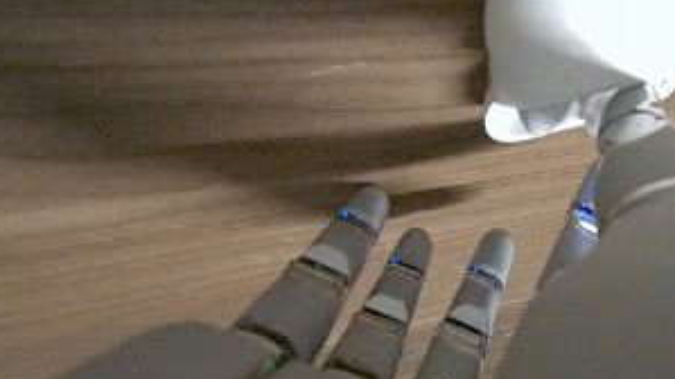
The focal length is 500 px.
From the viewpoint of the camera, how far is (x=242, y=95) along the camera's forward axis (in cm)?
15.1

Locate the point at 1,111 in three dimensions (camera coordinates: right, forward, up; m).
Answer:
(-0.076, 0.148, 0.014)

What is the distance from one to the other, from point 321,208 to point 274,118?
49 millimetres

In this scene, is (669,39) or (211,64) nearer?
(669,39)

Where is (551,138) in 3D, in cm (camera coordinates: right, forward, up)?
(8.0, 18.1, 1.8)

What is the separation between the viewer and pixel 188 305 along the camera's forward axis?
0.251 metres

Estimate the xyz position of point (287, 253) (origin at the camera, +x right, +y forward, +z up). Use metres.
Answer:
(-0.020, 0.225, -0.026)

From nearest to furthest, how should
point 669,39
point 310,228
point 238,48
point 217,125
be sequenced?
1. point 669,39
2. point 238,48
3. point 217,125
4. point 310,228

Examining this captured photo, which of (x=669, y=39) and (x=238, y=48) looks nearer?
(x=669, y=39)

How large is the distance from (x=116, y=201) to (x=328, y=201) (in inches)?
2.59

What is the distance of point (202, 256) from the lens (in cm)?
21.5

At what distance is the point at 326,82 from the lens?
0.489 ft

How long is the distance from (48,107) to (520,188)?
0.513 ft

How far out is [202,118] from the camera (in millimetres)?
156

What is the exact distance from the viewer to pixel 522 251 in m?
0.259

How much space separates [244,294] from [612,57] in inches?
7.46

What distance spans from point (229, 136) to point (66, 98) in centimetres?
3.7

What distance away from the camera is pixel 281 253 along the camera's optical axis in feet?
0.735

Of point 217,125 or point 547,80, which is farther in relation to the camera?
point 217,125

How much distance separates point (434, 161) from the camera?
184mm

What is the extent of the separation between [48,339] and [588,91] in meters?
0.249

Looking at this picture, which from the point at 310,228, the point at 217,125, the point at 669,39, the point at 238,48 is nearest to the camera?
the point at 669,39

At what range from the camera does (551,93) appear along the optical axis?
4.92 inches
